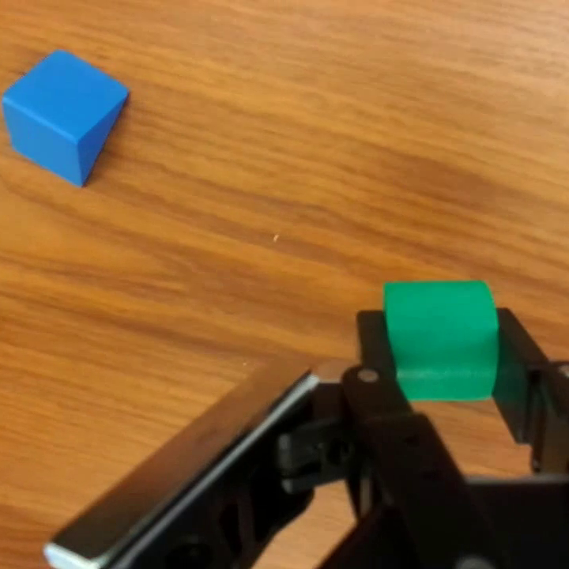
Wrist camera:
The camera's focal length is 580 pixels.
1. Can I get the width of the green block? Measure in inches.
Approx. 1.1 in.
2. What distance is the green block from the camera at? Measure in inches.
Approx. 6.0 in.
